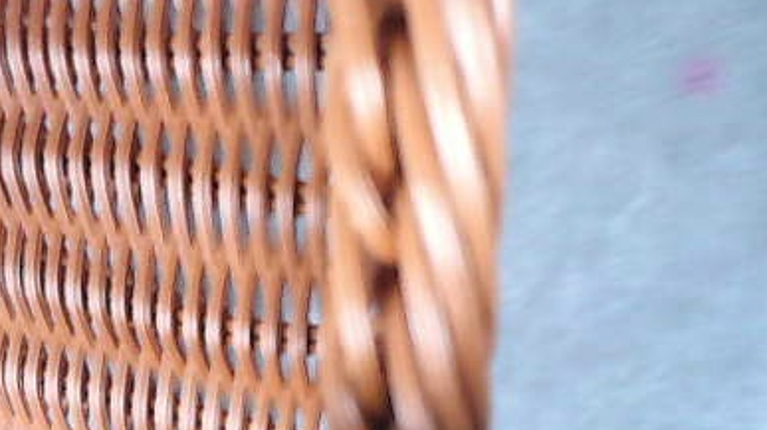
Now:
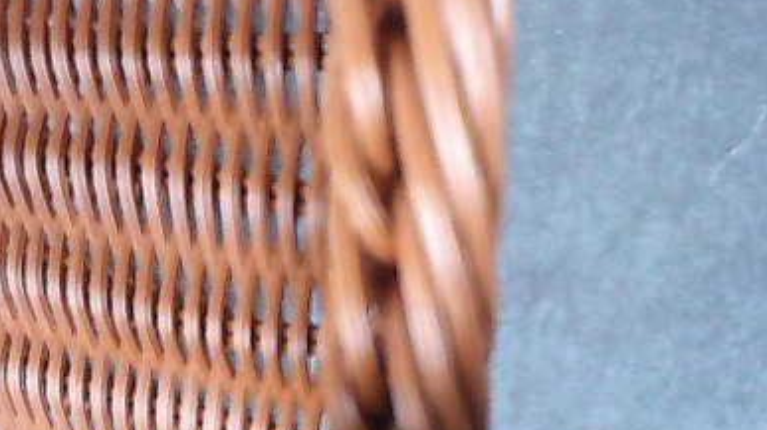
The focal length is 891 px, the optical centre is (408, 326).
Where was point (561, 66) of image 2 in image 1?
hidden
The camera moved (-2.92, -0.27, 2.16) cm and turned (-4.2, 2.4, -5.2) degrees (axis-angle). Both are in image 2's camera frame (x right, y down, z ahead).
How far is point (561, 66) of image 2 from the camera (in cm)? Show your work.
Same point in image 1: hidden, so can't triangulate
Depth ≈ 24.6 cm
